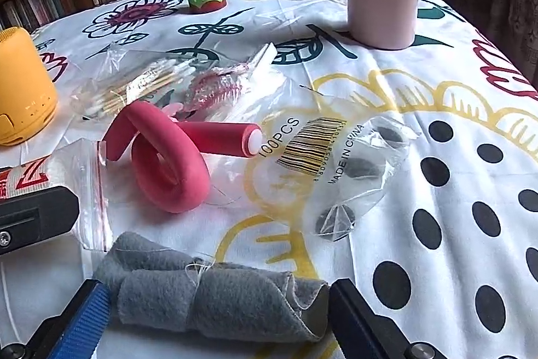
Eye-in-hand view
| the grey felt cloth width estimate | 26 mm |
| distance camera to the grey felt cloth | 112 mm |
